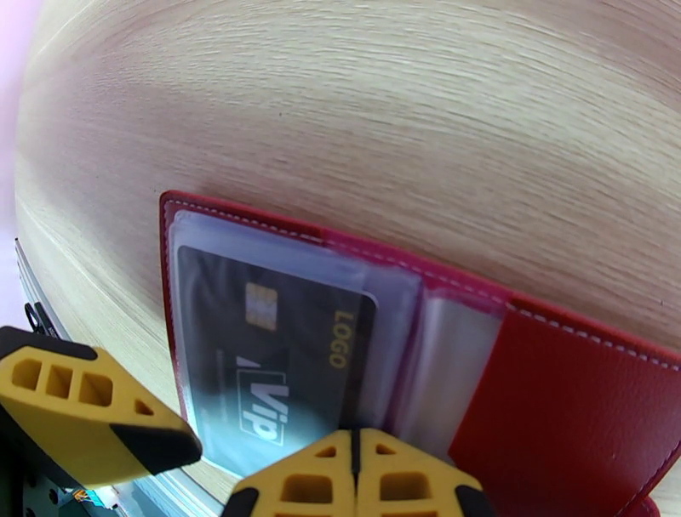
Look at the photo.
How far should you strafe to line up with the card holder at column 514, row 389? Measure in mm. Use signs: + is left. -31
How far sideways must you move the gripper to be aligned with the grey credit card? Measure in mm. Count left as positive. 21
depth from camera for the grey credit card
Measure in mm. 87
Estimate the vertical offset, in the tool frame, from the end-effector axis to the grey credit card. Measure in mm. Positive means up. 28
